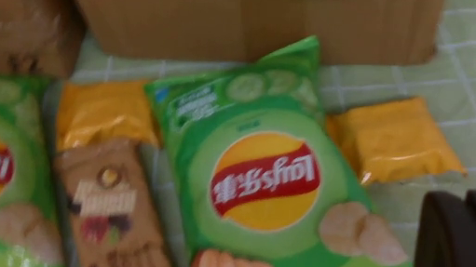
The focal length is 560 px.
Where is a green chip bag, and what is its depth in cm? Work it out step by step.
Pixel: (278, 212)
Edges: (182, 215), (349, 167)
Apparent span = sqrt((349 - 182)**2 + (215 - 167)**2) = 174 px
Actual span ~ 10.5 cm
Distance from the camera = focal length * actual span / apparent span = 560 * 10.5 / 174 = 33.8 cm
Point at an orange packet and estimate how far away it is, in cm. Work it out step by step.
Pixel: (391, 142)
Edges: (391, 102), (399, 180)
Apparent span = sqrt((399 - 391)**2 + (180 - 102)**2) = 78 px
Actual span ~ 5.6 cm
Distance from the camera = focal length * actual span / apparent span = 560 * 5.6 / 78 = 40.2 cm
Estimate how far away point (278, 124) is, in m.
0.356
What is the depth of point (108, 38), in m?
0.473
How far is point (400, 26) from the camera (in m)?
0.426
